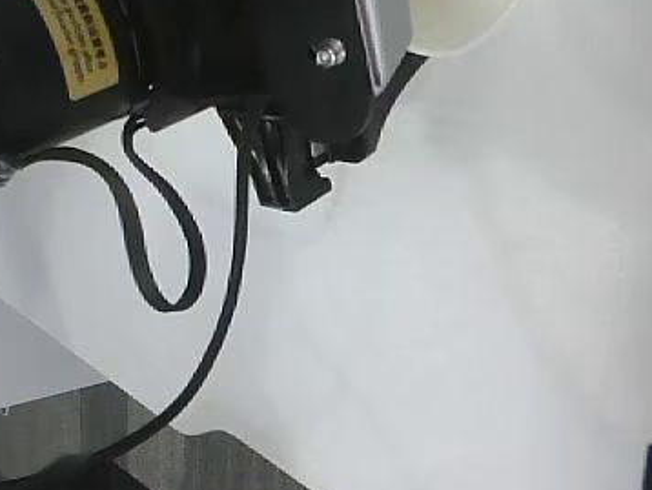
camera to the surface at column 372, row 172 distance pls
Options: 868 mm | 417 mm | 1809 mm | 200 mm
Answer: 417 mm
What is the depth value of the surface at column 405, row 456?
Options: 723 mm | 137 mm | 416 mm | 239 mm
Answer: 416 mm
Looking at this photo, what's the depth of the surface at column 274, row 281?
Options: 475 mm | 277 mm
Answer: 475 mm
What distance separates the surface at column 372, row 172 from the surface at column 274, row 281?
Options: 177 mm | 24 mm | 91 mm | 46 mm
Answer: 91 mm
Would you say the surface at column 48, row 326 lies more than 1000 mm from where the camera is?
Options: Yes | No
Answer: No
